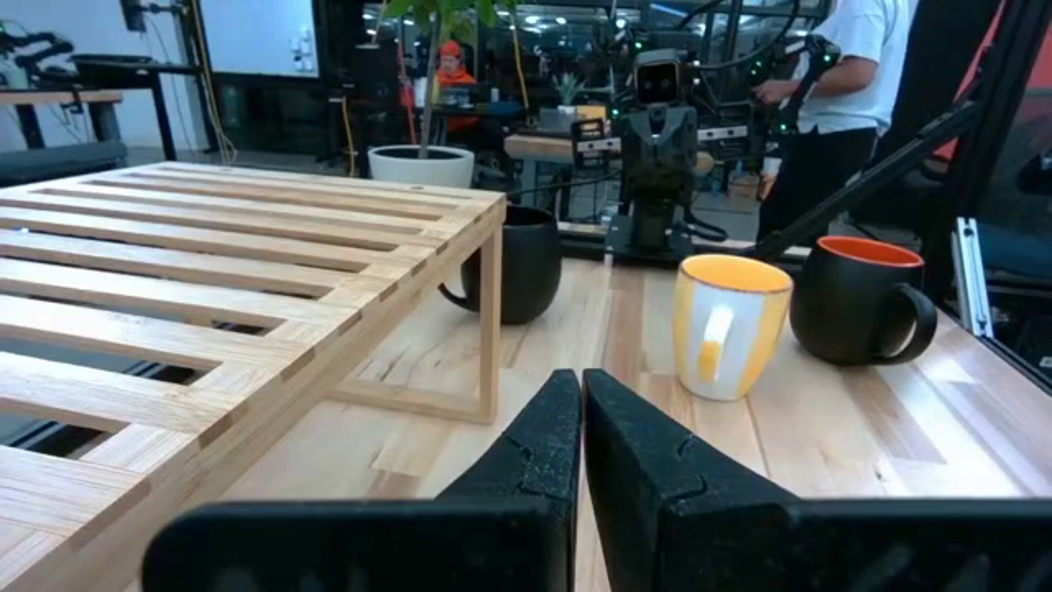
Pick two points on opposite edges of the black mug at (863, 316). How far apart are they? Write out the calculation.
Real size ≈ 12.8 cm
Edges: (863, 239), (863, 364)
Size in the image = 364 - 239 = 125 px
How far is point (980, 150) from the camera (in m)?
0.662
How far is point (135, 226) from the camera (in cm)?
23.4
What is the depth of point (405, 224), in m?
0.265
